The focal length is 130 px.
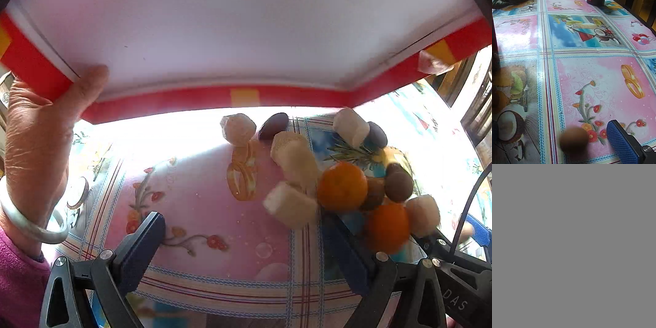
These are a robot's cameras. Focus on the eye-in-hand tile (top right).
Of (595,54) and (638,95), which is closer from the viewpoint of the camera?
(638,95)

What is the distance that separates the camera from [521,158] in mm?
87

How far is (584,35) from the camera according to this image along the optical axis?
0.208m

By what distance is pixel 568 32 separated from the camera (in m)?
0.207

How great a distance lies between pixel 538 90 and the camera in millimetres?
131

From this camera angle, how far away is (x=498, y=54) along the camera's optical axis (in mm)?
156

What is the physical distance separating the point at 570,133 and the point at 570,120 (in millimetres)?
14

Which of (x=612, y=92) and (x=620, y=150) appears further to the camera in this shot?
(x=612, y=92)

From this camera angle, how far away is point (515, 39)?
0.588 feet

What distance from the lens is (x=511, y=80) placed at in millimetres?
133

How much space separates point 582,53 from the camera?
178mm

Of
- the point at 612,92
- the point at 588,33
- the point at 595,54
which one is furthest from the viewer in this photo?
the point at 588,33

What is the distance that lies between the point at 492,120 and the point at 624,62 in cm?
18.2

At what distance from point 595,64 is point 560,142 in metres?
0.109

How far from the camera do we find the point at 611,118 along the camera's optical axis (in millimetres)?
124

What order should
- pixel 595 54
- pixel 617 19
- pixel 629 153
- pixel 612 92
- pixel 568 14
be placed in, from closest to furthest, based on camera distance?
pixel 629 153
pixel 612 92
pixel 595 54
pixel 568 14
pixel 617 19

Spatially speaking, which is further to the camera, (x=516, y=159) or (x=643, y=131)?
(x=643, y=131)

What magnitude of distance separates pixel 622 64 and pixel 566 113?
111mm

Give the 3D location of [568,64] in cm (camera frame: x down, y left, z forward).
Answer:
(-2.2, 0.7, 16.0)

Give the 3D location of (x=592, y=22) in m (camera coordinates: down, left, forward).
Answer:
(-0.126, -0.043, 0.248)

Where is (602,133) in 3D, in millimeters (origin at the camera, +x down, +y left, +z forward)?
(48, -29, 113)

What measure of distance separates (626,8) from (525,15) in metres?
0.330

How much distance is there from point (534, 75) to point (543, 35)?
8.6cm
